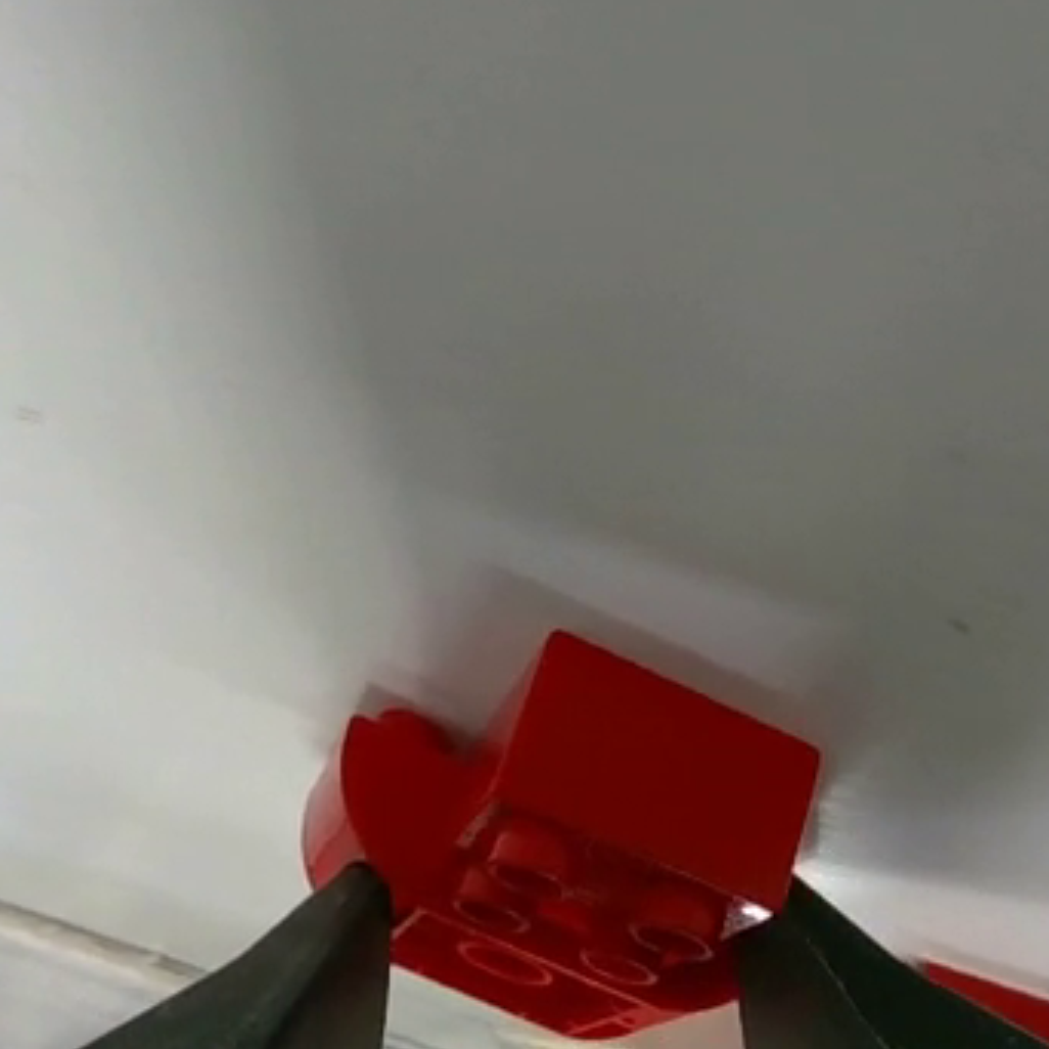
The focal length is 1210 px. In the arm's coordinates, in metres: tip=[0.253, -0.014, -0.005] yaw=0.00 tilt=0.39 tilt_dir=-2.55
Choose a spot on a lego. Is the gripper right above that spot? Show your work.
Lego: pixel (578, 860)
Where the gripper would land: (561, 883)
Offset right in the image ≈ 0.005 m
Offset up in the image ≈ 0.029 m
Image right, in the arm's axes = (cos(yaw), sin(yaw)) = (cos(0.00), sin(0.00)) = (1.000, 0.000)
Image up, in the arm's axes = (-sin(yaw), cos(yaw)) = (0.000, 1.000)
Move = offset right * image right + offset up * image up = 0.005 * (1.000, 0.000) + 0.029 * (0.000, 1.000) = (0.005, 0.029) m
Target = tip + move = (0.253, -0.014) + (0.005, 0.029) = (0.258, 0.015) m
Length of the move = sqrt(0.005^2 + 0.029^2) = 0.029 m
Lined up (within 0.02 m)? 0.029 >= 0.02, so no
